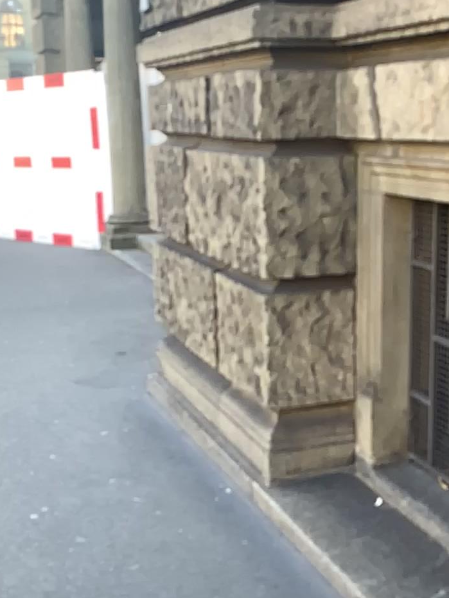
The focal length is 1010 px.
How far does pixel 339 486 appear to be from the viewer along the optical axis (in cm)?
376

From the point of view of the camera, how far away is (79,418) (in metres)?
5.02

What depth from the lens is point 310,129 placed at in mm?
3713

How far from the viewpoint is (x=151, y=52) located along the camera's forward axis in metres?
4.73

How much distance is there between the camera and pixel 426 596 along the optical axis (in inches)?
113

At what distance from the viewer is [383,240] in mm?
3621

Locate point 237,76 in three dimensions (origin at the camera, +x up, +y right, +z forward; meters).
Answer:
(0.87, 0.06, 3.95)

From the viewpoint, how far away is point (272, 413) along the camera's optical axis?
3889 mm

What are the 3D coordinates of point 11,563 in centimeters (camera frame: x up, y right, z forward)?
(-91, -73, 351)

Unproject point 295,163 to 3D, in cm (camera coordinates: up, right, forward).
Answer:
(50, 27, 373)

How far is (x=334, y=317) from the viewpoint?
3.77 m

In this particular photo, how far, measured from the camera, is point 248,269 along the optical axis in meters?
3.91
